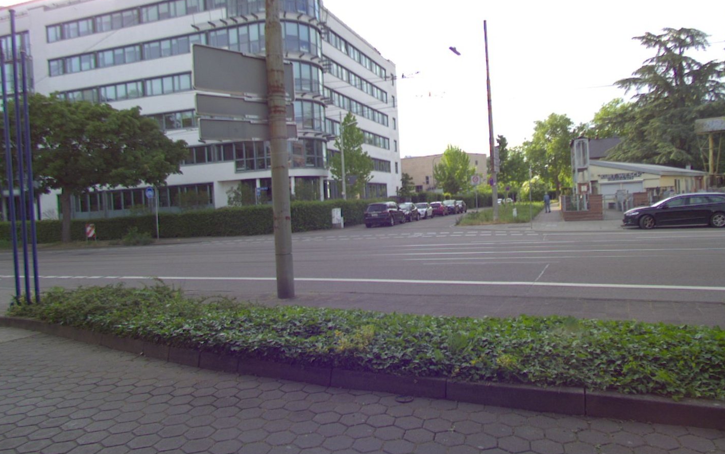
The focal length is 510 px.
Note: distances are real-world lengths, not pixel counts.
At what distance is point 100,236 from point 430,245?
2762cm

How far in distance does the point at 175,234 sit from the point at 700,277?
31716 millimetres

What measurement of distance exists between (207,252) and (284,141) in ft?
50.3

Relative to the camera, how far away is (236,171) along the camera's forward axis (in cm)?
4267

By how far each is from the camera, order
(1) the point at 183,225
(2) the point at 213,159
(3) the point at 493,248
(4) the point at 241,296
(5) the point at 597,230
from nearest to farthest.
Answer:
(4) the point at 241,296, (3) the point at 493,248, (5) the point at 597,230, (1) the point at 183,225, (2) the point at 213,159

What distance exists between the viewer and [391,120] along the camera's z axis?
7173 centimetres

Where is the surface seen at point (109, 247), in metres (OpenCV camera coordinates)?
(-15.34, 1.19, 31.85)

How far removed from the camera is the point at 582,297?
8.13 metres

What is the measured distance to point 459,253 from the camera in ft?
52.7

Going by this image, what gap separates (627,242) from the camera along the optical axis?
16480 millimetres

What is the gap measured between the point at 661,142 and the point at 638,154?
3.12 m

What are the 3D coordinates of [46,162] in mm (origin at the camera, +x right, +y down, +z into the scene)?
(-18936, -3800, 31461)

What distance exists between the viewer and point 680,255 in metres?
12.3

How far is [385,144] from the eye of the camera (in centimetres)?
6874

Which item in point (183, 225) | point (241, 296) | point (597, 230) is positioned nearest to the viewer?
point (241, 296)

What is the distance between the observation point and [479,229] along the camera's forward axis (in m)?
28.1

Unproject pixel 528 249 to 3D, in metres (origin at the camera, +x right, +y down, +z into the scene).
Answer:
(5.37, 0.69, 16.21)

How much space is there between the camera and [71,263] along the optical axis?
22.1 m

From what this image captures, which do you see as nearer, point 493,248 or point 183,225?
point 493,248

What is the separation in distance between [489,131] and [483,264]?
740 inches

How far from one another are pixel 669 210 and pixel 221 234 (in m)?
25.6

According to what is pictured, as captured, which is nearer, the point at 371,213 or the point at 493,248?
the point at 493,248

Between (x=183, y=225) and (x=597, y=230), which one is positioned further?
(x=183, y=225)
